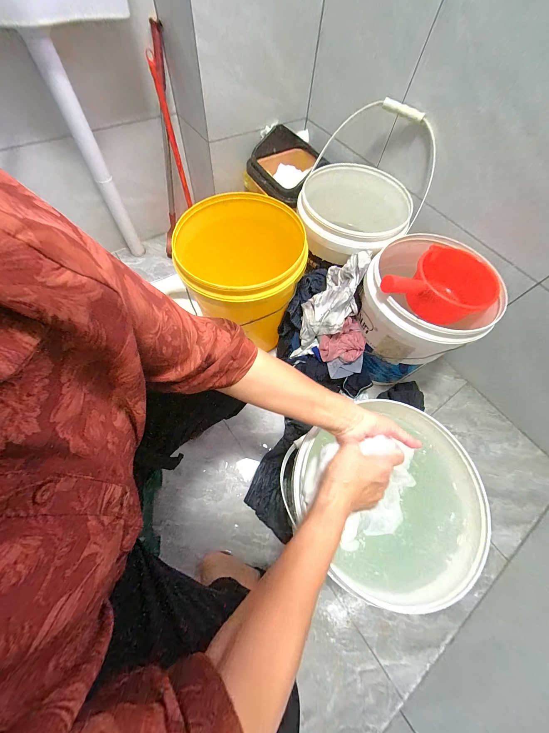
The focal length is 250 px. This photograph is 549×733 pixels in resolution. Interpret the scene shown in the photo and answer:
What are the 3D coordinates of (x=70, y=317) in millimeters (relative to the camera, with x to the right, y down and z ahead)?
(-122, -29, 152)

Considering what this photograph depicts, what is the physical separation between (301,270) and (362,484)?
18.19 inches

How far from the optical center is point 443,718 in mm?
464

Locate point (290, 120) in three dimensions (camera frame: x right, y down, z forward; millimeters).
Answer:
(51, -795, 820)

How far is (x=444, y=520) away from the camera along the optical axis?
0.41 meters

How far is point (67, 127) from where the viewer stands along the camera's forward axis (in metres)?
0.61

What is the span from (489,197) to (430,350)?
14.64 inches

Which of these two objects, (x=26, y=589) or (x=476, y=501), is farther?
(x=476, y=501)

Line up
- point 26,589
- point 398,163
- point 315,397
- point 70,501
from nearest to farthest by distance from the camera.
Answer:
1. point 26,589
2. point 70,501
3. point 315,397
4. point 398,163

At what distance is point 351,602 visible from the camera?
0.59 m

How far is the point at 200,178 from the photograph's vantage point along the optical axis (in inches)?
34.78

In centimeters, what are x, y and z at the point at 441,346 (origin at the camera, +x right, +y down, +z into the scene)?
(35.9, -4.3, 54.2)

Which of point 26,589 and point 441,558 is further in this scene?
point 441,558

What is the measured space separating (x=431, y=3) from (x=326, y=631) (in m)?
1.07

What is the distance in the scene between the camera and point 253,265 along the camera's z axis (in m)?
0.78

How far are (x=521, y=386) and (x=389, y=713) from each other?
830mm

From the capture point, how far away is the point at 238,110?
777 mm

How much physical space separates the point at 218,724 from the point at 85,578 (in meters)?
0.13

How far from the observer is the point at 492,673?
1.586 feet

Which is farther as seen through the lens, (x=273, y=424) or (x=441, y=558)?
(x=273, y=424)

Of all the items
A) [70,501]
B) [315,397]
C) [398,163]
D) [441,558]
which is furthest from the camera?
[398,163]

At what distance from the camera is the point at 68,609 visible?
15.8 cm

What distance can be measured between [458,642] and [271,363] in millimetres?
770
